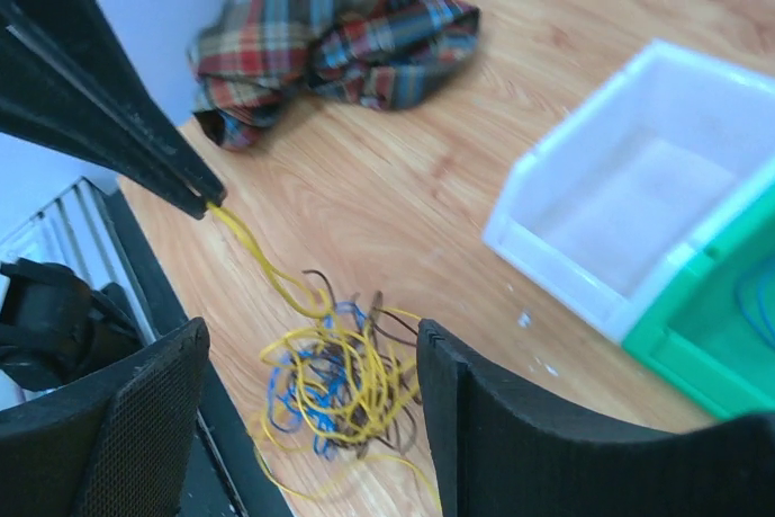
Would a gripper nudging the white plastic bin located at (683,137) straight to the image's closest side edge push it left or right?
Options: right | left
right
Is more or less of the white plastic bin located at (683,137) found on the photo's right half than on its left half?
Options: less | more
more
